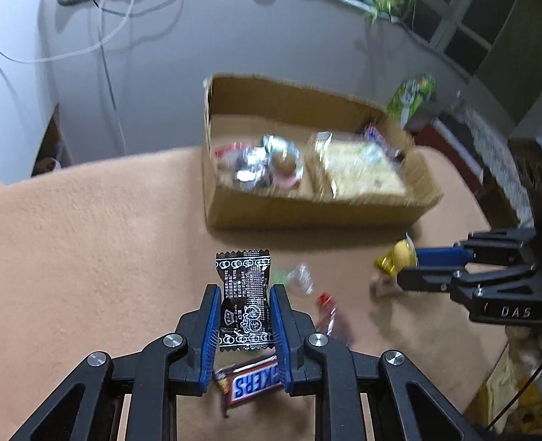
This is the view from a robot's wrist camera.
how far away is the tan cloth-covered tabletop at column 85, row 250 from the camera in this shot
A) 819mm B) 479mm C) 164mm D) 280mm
C)
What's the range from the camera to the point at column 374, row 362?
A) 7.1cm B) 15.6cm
A)
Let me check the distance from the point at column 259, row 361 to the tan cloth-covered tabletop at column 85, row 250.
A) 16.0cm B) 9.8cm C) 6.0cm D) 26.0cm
A)
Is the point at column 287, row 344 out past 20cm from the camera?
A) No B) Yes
A)
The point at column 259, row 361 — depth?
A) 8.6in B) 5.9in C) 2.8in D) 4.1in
B)
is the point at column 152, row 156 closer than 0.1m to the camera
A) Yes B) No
B)
